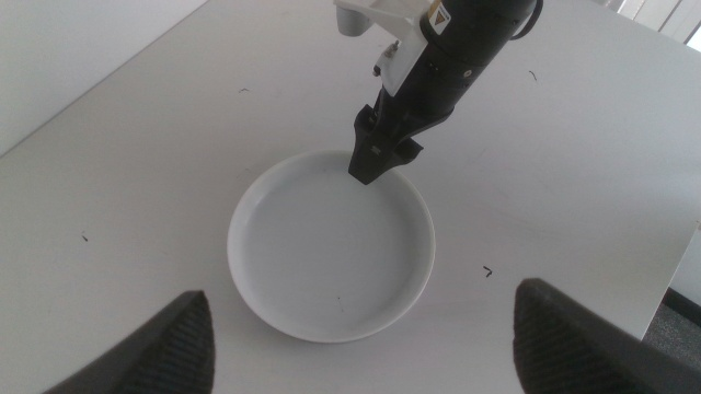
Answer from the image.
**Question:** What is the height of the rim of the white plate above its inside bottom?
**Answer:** 0.8 in

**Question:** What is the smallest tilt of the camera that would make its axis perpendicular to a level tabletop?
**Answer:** 31°

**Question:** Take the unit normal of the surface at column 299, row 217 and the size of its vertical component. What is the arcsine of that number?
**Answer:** 89°

